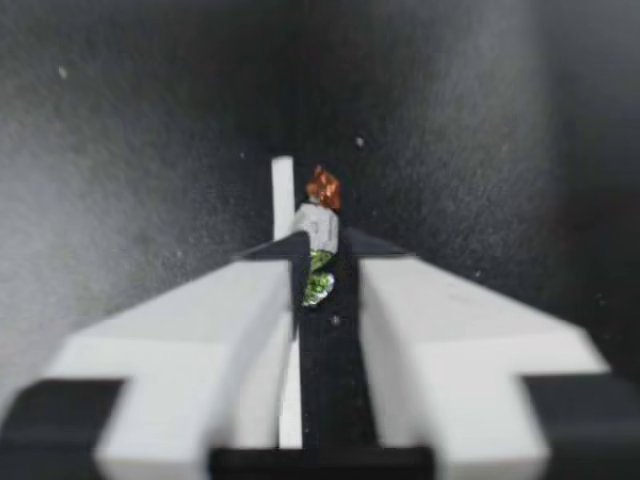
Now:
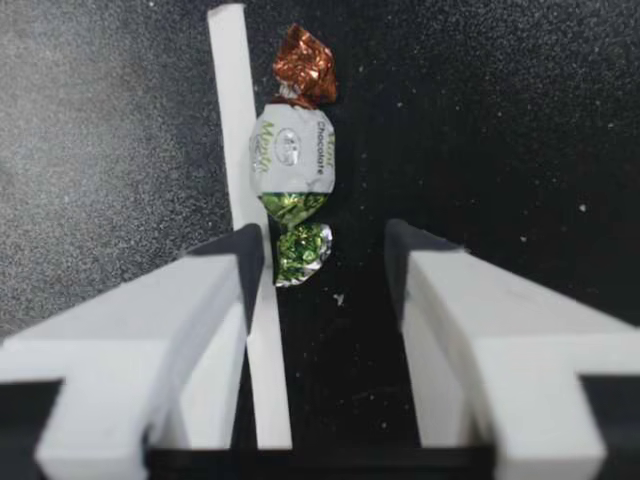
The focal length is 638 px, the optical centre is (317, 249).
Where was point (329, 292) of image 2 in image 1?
[331, 315]
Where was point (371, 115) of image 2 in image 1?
[359, 218]
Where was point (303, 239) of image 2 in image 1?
[316, 280]
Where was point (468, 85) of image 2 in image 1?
[413, 204]
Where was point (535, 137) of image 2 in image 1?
[451, 233]
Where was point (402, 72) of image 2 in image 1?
[376, 196]
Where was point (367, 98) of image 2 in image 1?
[357, 209]
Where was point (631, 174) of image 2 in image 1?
[506, 254]
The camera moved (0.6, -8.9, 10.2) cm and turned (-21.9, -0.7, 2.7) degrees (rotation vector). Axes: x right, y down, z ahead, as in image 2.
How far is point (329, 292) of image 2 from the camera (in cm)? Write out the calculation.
Match in image 1: (331, 315)
Lens distortion: small
With the camera's turn undone = (331, 315) rotated by (21.9, 0.7, -2.7) degrees = (337, 65)
Parallax in y = 65 − 292 = -227 px
Pixels from centre = 65 − 249 = -184 px
Depth = (focal length × move down − pixels from centre × move ahead) ÷ parallax = (638 × (-8.9) − (-184) × 10.2) ÷ (-227) = (-5678.2 − (-1876.8)) ÷ (-227) = -3801.4 ÷ (-227) = 16.7 cm
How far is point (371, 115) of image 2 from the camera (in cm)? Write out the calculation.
Match in image 1: (359, 218)
Lens distortion: small
With the camera's turn undone = (359, 218) rotated by (21.9, 0.7, -2.7) degrees = (364, -47)
Parallax in y = -47 − 115 = -162 px
Pixels from centre = -47 − 249 = -296 px
Depth = (focal length × move down − pixels from centre × move ahead) ÷ parallax = (638 × (-8.9) − (-296) × 10.2) ÷ (-162) = (-5678.2 − (-3019.2)) ÷ (-162) = -2659 ÷ (-162) = 16.4 cm
